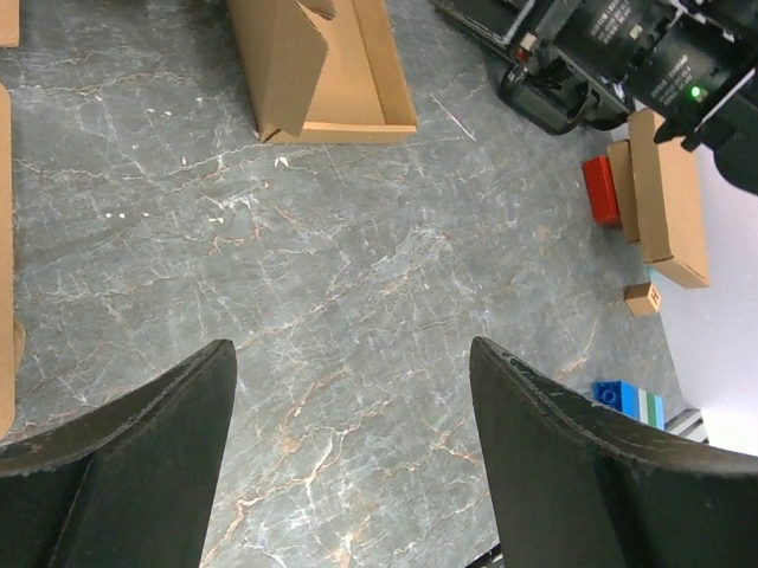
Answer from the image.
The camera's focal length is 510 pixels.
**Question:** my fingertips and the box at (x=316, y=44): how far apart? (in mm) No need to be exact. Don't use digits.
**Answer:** one hundred ninety-eight millimetres

